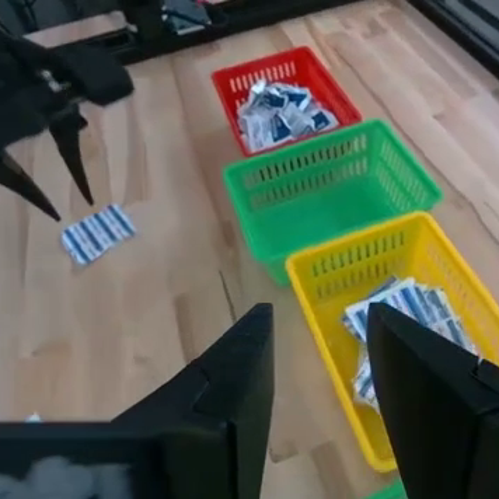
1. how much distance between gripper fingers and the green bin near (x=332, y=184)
33.9 cm.
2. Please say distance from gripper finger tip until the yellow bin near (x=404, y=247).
25.6 cm.
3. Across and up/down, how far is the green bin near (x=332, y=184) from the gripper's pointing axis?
3.1 cm right / 4.0 cm down.
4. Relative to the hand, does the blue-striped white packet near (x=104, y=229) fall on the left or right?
Left.
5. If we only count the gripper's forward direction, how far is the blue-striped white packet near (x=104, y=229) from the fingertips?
32.7 cm.
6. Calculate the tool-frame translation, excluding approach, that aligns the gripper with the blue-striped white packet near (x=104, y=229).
19.1 cm left / 8.2 cm down.
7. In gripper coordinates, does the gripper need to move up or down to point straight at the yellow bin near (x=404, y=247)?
Down.
